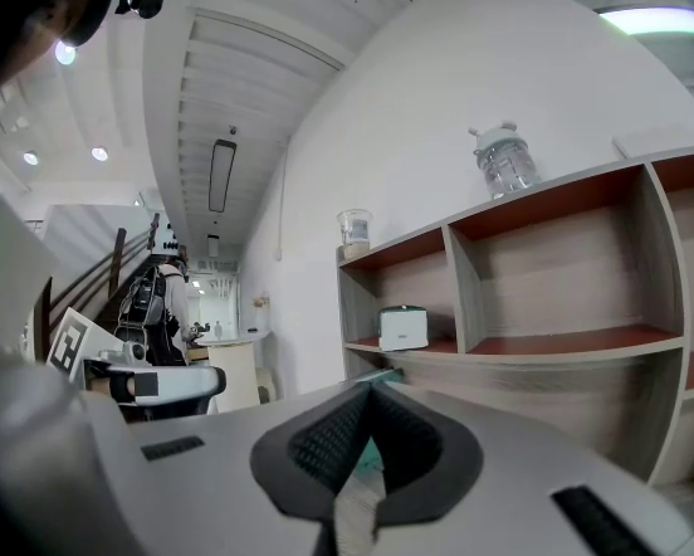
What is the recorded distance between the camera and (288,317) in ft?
4.012

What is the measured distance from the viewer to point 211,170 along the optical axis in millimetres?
1557

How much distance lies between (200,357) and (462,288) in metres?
1.910

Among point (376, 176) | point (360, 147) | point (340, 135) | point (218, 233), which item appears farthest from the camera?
point (218, 233)

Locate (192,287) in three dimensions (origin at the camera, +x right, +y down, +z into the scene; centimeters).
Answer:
(-409.7, 18.7, 439.0)

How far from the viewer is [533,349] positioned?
0.179m

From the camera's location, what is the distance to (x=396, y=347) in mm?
312

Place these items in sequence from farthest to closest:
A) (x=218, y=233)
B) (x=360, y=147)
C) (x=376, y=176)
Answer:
(x=218, y=233)
(x=360, y=147)
(x=376, y=176)

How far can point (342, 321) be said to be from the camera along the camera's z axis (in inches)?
19.19

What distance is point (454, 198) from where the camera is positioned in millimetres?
385

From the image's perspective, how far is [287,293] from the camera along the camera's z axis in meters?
1.259

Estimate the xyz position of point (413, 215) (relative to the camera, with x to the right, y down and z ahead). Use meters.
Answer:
(0.174, -0.169, 0.481)

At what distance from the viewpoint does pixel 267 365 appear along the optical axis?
5.695 ft

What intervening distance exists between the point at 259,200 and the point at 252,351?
2365 millimetres

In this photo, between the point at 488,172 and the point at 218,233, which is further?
the point at 218,233

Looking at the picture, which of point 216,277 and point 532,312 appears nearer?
point 532,312

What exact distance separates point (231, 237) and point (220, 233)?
0.840 ft

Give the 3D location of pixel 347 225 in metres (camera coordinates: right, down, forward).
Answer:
(0.001, -0.133, 0.480)

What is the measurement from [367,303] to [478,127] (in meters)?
0.551

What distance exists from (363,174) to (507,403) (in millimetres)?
806

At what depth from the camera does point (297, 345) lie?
3.556 ft

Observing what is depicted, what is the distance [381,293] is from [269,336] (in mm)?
1428

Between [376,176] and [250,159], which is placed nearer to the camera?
[376,176]
